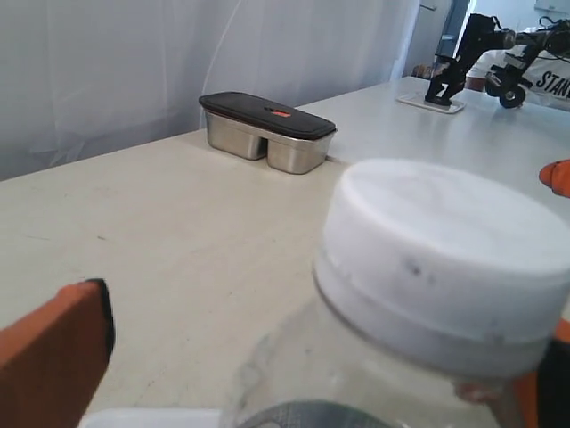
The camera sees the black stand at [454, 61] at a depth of 127.3 cm.
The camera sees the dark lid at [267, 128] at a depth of 67.7 cm.
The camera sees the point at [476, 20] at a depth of 122.9 cm.
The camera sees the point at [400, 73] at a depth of 183.2 cm.
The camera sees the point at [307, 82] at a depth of 119.3 cm.
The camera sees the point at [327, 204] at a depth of 62.1 cm.
